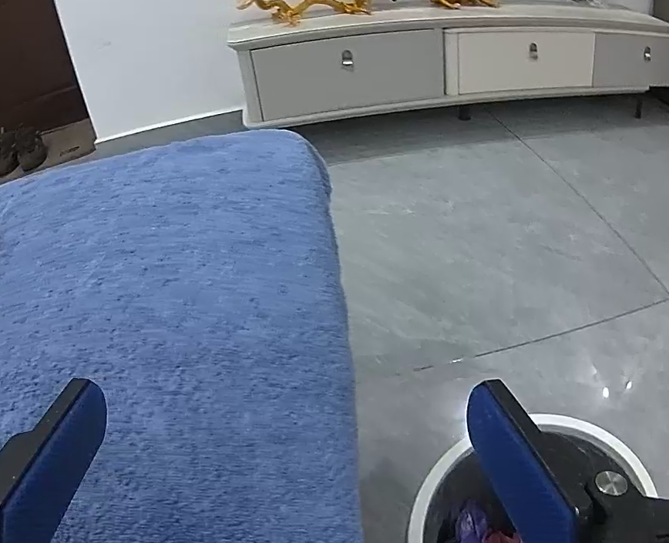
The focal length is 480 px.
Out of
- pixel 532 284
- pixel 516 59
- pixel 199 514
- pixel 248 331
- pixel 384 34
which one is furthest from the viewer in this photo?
pixel 516 59

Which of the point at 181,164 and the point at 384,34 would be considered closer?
the point at 181,164

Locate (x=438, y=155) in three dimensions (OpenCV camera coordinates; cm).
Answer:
(32.5, -35.3, 141.3)

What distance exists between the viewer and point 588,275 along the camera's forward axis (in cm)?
95.9

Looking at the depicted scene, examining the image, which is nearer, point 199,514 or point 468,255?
point 199,514

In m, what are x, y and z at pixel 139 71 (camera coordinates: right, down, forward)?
(-0.686, -0.716, 1.479)

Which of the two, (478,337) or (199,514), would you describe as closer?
(199,514)

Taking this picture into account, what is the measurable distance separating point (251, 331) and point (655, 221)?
124.5 cm

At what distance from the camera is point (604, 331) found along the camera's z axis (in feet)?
2.74

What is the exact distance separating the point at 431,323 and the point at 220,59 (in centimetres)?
118.7

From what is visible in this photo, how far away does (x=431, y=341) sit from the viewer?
87.0 centimetres

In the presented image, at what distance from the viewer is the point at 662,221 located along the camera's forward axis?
1082mm

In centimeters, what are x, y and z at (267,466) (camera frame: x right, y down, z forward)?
(-3.0, 9.3, 21.1)

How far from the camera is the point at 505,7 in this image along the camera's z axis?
4.530ft

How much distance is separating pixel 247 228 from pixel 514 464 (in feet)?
0.99

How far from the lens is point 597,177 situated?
1.26 metres

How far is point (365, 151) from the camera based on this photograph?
1.47 meters

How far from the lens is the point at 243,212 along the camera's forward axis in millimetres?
380

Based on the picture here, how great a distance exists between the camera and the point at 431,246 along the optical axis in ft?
3.55

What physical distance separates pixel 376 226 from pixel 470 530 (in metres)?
0.80

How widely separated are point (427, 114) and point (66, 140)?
162.3 cm

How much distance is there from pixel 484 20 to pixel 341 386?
140.7 centimetres

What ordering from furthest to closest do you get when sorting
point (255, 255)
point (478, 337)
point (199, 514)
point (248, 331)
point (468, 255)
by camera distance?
point (468, 255), point (478, 337), point (255, 255), point (248, 331), point (199, 514)
